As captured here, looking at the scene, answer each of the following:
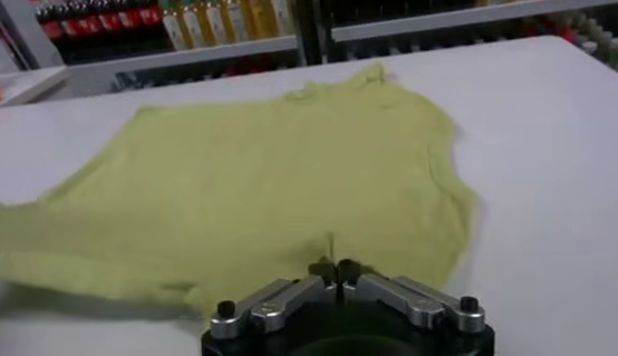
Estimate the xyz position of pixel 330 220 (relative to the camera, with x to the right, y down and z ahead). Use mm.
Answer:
(22, 41, 361)

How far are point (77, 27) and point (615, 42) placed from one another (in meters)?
1.676

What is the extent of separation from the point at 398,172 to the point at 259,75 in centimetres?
42.8

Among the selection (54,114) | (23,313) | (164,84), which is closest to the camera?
(23,313)

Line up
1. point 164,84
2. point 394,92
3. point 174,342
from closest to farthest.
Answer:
point 174,342, point 394,92, point 164,84

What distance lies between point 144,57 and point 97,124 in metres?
0.679

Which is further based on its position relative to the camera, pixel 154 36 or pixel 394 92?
pixel 154 36

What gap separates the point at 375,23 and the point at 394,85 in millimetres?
612

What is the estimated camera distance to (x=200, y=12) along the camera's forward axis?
1.182m

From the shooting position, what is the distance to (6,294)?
37.0cm

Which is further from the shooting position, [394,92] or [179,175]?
[394,92]

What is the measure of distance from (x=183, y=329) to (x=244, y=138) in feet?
0.961

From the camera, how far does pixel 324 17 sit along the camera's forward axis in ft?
3.589

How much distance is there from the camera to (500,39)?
121.0cm

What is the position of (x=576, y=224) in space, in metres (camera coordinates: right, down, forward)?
(0.231, 0.040, 0.305)

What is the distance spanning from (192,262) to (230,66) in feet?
3.871

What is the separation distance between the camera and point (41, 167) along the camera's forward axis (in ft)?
1.892

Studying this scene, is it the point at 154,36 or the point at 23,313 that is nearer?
the point at 23,313

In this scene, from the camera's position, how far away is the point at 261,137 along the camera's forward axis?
524 millimetres

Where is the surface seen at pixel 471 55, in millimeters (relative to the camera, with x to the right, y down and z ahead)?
(281, -212, 630)

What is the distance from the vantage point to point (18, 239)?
39.8 centimetres

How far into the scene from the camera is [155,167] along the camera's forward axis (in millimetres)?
507

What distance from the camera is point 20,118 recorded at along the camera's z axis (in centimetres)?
77.6
